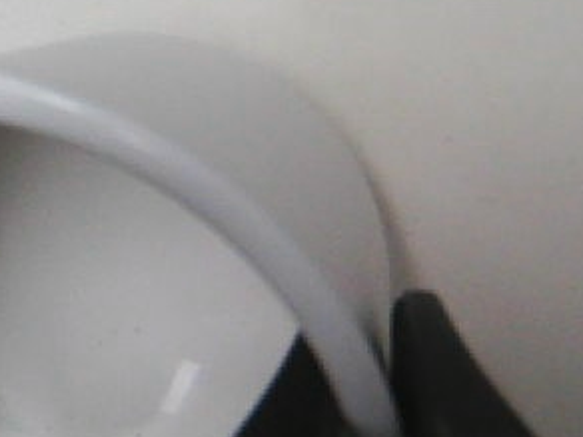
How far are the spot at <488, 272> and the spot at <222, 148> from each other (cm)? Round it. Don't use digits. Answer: seven centimetres
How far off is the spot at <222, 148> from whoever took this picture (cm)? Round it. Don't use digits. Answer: fifteen centimetres
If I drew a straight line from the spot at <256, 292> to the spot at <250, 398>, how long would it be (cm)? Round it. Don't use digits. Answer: two centimetres
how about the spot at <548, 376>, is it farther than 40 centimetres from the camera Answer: nope
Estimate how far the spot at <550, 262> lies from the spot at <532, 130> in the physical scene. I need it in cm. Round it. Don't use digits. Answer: three centimetres
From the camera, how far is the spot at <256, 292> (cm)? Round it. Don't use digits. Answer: eighteen centimetres
